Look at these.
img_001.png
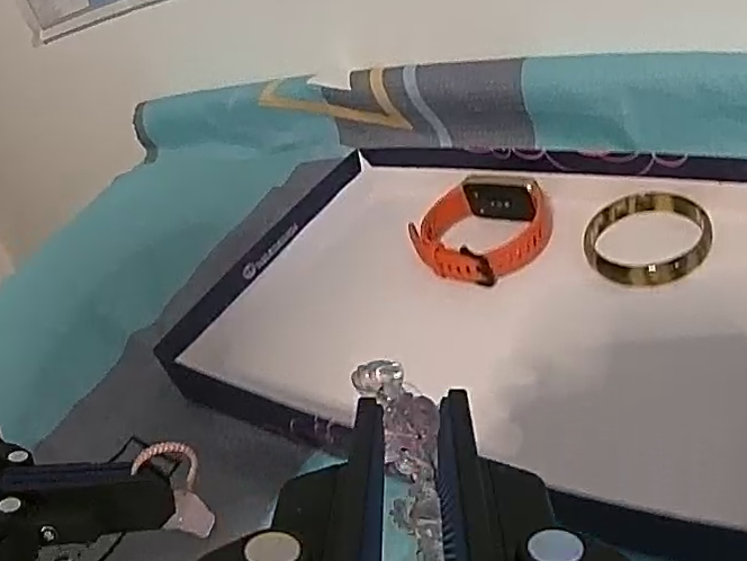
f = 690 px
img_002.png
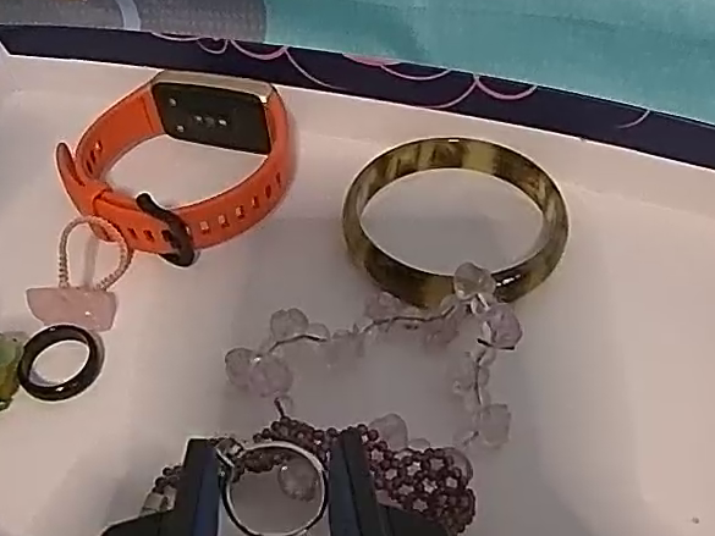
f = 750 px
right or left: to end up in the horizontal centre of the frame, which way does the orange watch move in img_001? left
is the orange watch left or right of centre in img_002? left
